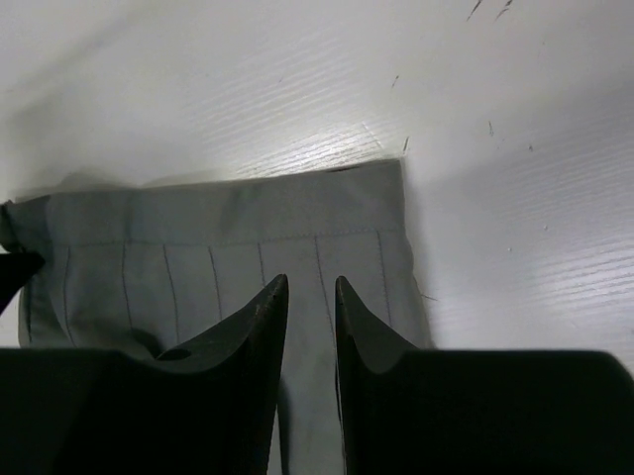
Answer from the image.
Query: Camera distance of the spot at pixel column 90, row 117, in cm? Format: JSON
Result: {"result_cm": 28.2}
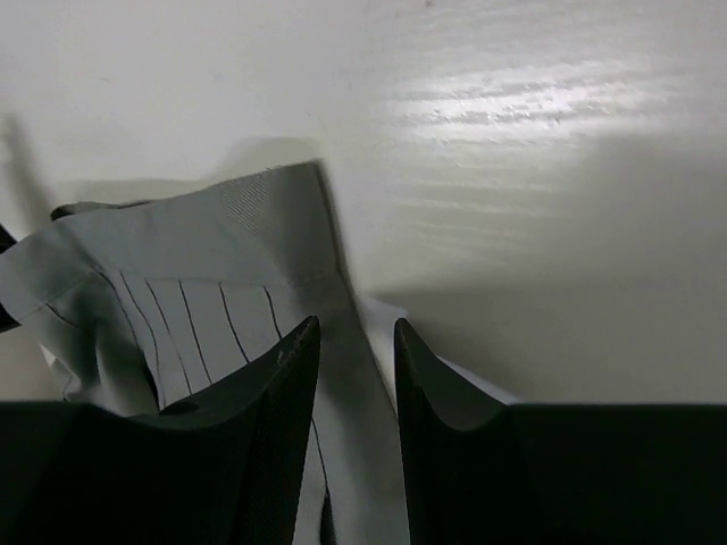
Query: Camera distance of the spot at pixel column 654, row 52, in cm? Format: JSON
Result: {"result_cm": 8.3}
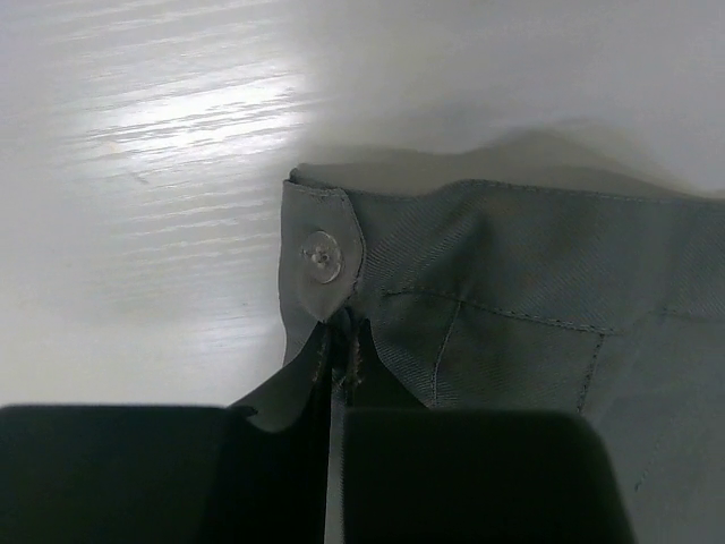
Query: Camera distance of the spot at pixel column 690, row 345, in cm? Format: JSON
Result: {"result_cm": 15.9}
